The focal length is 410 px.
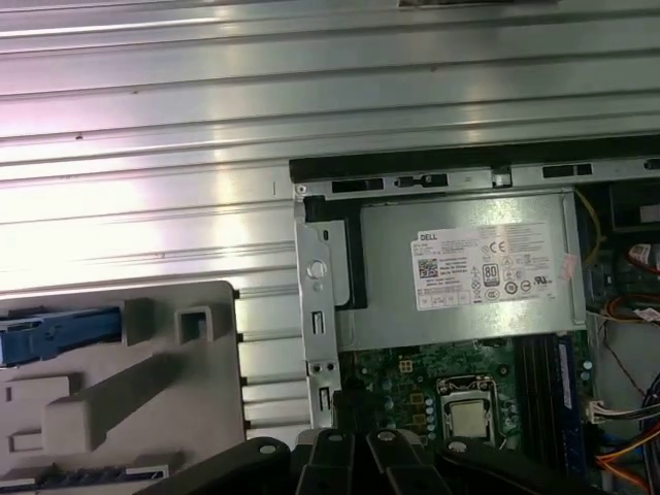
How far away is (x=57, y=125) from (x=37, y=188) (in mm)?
62

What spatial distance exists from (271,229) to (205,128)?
0.11 metres

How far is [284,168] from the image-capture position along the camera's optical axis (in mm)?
379

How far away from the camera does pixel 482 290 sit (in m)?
0.22

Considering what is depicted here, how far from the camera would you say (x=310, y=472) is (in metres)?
0.10

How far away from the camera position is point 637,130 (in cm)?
38.4

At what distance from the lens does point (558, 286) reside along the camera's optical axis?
222mm

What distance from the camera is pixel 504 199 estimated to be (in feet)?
0.73

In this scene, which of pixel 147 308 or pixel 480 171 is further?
pixel 147 308

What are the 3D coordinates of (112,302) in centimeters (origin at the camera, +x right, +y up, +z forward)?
(-17.7, -4.0, 33.3)

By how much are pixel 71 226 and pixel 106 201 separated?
0.04 metres

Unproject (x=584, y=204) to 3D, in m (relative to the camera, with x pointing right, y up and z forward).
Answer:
(0.196, 0.037, 0.310)

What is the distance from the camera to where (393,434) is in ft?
0.40

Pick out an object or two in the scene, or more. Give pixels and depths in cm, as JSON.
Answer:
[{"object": "black metal computer case", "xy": [464, 168], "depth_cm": 21.3}, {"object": "disk", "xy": [62, 334], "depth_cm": 25.5}]

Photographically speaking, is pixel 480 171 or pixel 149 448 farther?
pixel 149 448

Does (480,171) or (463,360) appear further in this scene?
(463,360)

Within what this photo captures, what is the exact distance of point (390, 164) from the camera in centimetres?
21.0

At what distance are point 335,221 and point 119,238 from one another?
258 mm
